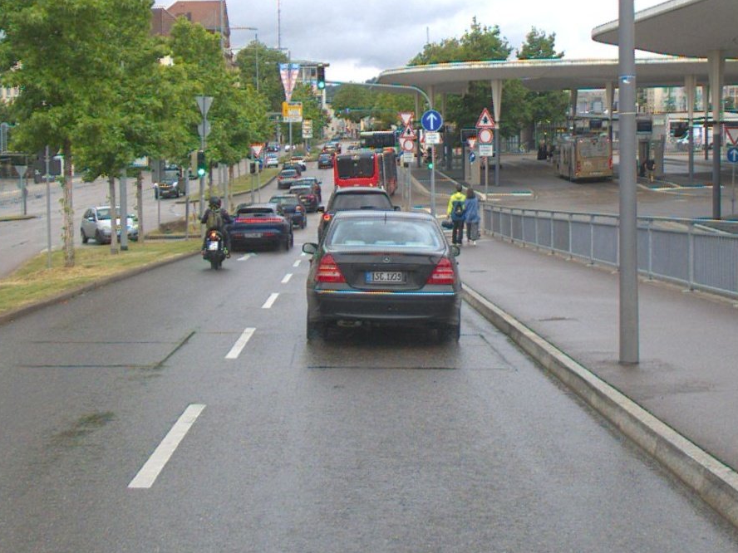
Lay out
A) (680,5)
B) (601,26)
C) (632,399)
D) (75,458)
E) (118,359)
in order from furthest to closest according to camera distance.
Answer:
(601,26) → (680,5) → (118,359) → (632,399) → (75,458)

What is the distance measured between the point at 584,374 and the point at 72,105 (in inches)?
704

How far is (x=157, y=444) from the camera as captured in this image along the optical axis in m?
8.40

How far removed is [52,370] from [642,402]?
5432 mm

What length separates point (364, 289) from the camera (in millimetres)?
13650

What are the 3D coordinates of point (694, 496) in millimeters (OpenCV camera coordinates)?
(1749, 1125, 7254)

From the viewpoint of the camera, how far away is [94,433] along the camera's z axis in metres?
9.05

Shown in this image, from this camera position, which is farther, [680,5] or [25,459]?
[680,5]

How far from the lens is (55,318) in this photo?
1745 cm

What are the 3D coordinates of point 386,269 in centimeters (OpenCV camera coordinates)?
(18, -7, 1369)

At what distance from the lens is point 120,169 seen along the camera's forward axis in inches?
1421

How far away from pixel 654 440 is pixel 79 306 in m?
12.3

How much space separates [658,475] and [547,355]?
503 centimetres

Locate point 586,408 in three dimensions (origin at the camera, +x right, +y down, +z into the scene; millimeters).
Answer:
(1638, 947, 10172)

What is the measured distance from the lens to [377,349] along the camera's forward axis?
14.2m

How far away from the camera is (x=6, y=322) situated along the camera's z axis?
16.2m

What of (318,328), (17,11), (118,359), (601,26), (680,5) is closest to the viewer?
(118,359)

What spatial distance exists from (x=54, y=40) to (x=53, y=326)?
11.6m

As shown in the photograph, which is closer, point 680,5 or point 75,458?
point 75,458

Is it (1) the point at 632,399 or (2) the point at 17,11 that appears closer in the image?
(1) the point at 632,399

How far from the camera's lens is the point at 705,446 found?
25.3 ft

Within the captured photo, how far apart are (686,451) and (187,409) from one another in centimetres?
385

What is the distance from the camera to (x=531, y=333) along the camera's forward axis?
46.4ft
